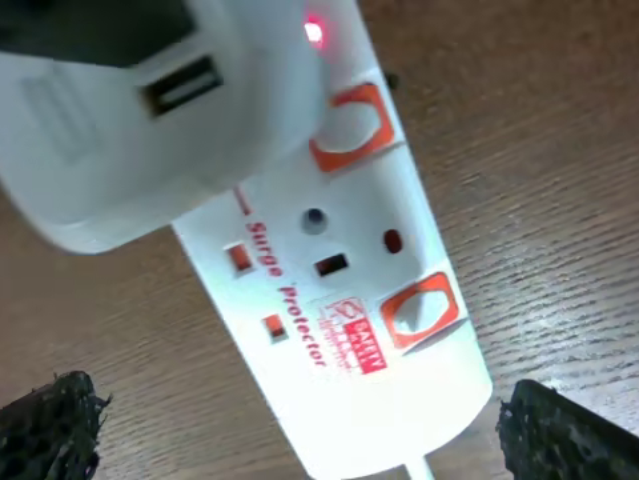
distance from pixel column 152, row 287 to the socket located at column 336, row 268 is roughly 0.071 metres
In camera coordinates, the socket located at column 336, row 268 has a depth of 0.116 metres.
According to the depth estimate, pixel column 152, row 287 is 0.148 metres from the camera.
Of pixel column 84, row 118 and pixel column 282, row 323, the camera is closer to pixel column 84, row 118.
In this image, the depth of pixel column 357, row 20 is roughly 0.103 metres.
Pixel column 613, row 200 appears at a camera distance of 0.136 metres.
